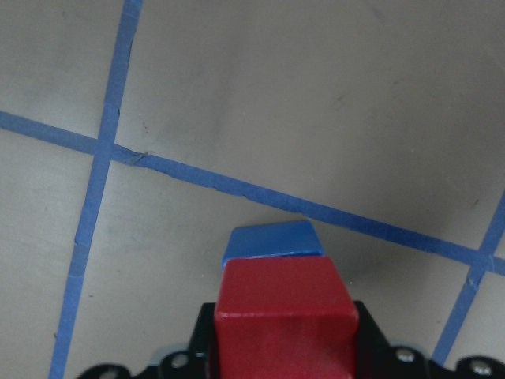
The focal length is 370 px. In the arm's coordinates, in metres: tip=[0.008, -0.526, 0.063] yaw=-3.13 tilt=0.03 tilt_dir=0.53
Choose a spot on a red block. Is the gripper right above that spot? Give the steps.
Red block: pixel (286, 315)
Going straight down, the gripper lands at: (281, 321)
Gap right in the image ≈ 0.001 m
Gap up in the image ≈ 0.019 m
Image right, in the arm's axes = (cos(yaw), sin(yaw)) = (cos(-3.13), sin(-3.13)) = (-1.000, -0.012)
Image up, in the arm's axes = (-sin(yaw), cos(yaw)) = (0.012, -1.000)
Move = gap right × image right + gap up × image up = 0.001 × (-1.000, -0.012) + 0.019 × (0.012, -1.000) = (-0.001, -0.019) m
Goal = tip + move = (0.008, -0.526) + (-0.001, -0.019) = (0.007, -0.545) m
Distance to move = √((-0.001)² + (-0.019)²) = 0.019 m
Lined up (within 0.02 m)? 0.019 < 0.02, so yes
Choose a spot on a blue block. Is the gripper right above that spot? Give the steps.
Blue block: pixel (295, 238)
Going straight down, the gripper lands at: (281, 321)
Gap right in the image ≈ 0.009 m
Gap up in the image ≈ 0.028 m
Image right, in the arm's axes = (cos(yaw), sin(yaw)) = (cos(-3.13), sin(-3.13)) = (-1.000, -0.012)
Image up, in the arm's axes = (-sin(yaw), cos(yaw)) = (0.012, -1.000)
Move = gap right × image right + gap up × image up = 0.009 × (-1.000, -0.012) + 0.028 × (0.012, -1.000) = (-0.009, -0.028) m
Goal = tip + move = (0.008, -0.526) + (-0.009, -0.028) = (-0.001, -0.554) m
Distance to move = √((-0.009)² + (-0.028)²) = 0.029 m
Lined up (within 0.02 m)? 0.029 ≥ 0.02, so no
